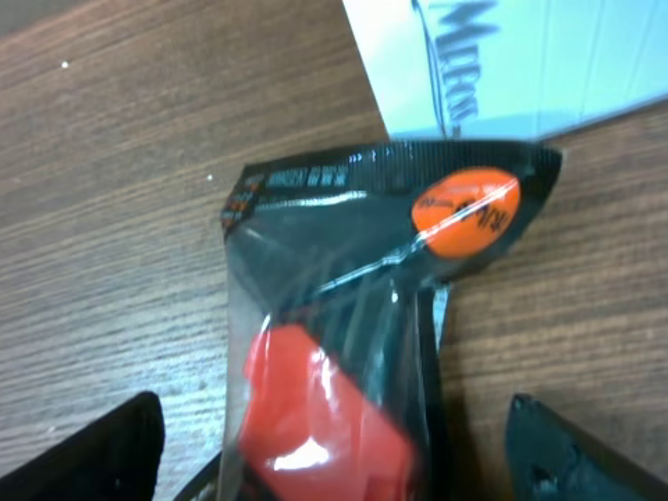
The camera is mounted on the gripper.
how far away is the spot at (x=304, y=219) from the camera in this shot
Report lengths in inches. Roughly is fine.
4 inches
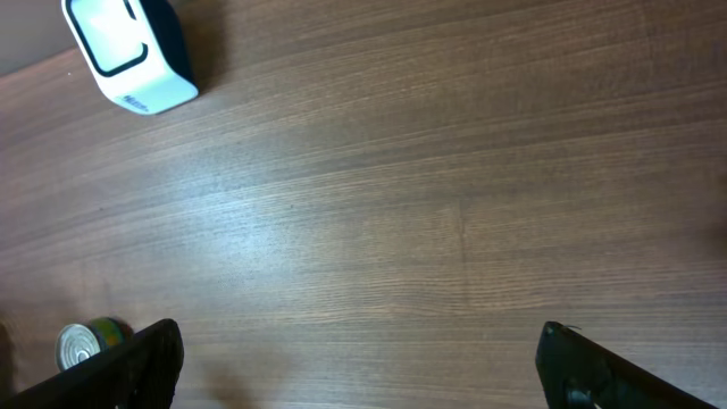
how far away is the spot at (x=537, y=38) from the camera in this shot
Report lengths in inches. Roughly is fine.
13 inches
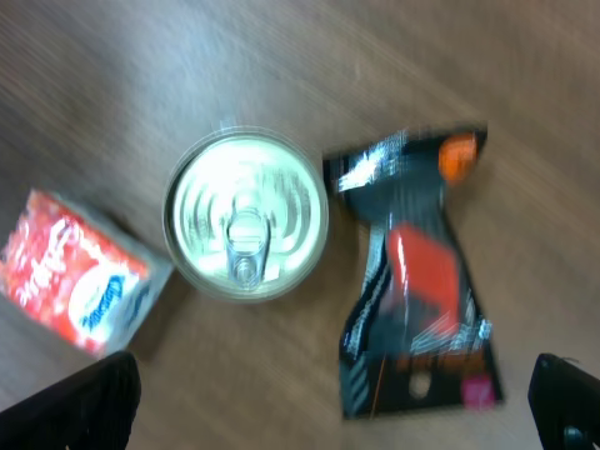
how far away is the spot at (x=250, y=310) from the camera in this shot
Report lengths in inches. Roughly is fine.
8 inches
